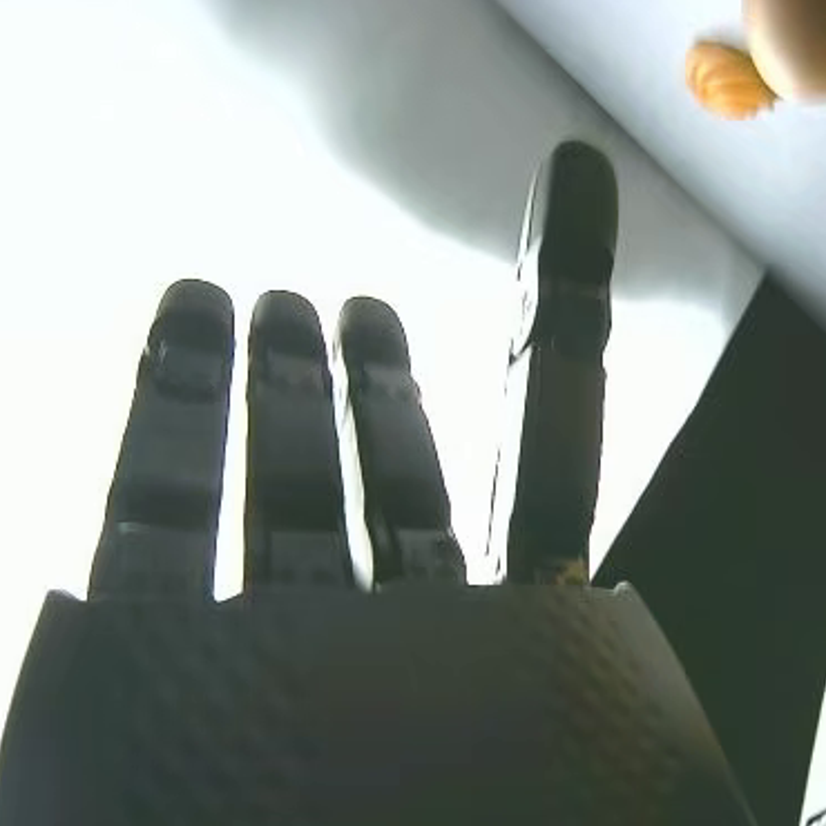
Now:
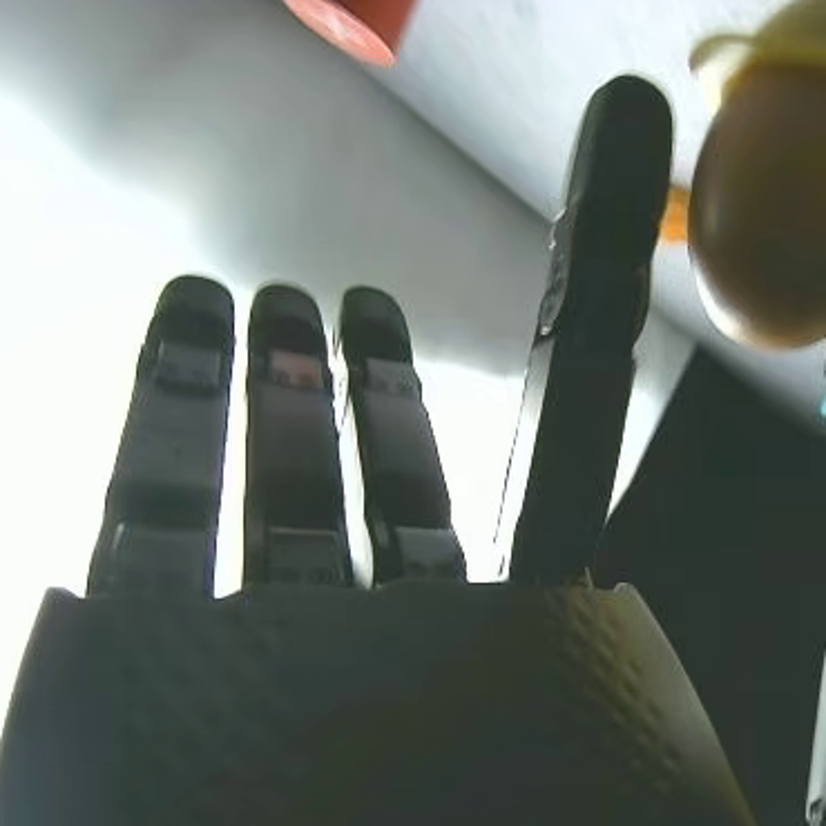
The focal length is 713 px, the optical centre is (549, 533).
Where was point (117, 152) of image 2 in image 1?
[253, 40]
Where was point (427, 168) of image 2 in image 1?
[517, 76]
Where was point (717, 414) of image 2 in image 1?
[782, 352]
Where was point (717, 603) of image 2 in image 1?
[775, 540]
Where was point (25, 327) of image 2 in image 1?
[170, 192]
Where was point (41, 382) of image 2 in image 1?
[179, 245]
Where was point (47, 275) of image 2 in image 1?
[190, 147]
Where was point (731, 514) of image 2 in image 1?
[792, 454]
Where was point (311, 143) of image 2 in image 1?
[416, 44]
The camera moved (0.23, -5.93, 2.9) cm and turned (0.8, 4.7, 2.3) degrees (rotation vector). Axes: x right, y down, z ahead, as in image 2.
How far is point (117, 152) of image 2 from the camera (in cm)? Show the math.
Same point in image 1: (253, 40)
Lens distortion: too large to triangulate
Estimated depth ≈ 25.3 cm
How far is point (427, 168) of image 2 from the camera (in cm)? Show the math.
Same point in image 1: (517, 76)
Lens distortion: too large to triangulate
Estimated depth ≈ 34.7 cm
